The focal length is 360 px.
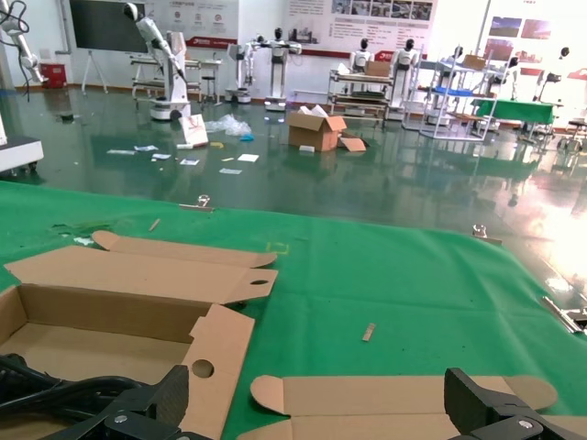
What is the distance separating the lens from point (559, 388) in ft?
1.261

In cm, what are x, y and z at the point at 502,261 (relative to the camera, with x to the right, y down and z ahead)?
(36.0, 6.9, 62.1)

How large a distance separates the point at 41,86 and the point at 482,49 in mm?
6489

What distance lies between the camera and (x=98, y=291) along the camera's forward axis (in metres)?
0.395

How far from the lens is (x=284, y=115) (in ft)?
17.461

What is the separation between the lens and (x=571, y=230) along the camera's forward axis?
261.6 cm

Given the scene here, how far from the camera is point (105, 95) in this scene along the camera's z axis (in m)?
5.503

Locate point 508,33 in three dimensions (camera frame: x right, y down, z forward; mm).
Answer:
(2904, -2578, 4840)

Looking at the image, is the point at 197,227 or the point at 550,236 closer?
the point at 197,227

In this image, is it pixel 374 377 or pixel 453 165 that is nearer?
pixel 374 377

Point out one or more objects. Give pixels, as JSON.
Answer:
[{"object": "cable", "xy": [46, 390]}]

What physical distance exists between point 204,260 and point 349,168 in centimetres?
313.6

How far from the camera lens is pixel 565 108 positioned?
4820mm

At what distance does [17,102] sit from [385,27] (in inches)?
203.89

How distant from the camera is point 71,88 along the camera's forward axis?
567.0 cm

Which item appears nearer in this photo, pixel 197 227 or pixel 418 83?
pixel 197 227

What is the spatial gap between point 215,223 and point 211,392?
433 millimetres

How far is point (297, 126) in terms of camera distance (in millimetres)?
4001
